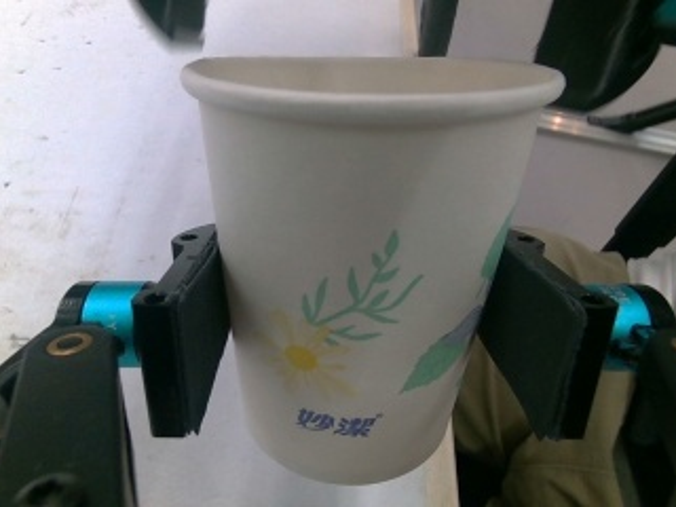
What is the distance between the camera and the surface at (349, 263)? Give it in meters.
0.063

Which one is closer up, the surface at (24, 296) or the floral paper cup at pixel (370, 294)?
floral paper cup at pixel (370, 294)

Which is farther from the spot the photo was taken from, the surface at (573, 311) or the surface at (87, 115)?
surface at (87, 115)

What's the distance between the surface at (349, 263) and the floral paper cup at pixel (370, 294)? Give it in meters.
0.006

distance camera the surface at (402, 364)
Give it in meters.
0.074

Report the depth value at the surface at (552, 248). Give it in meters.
0.357

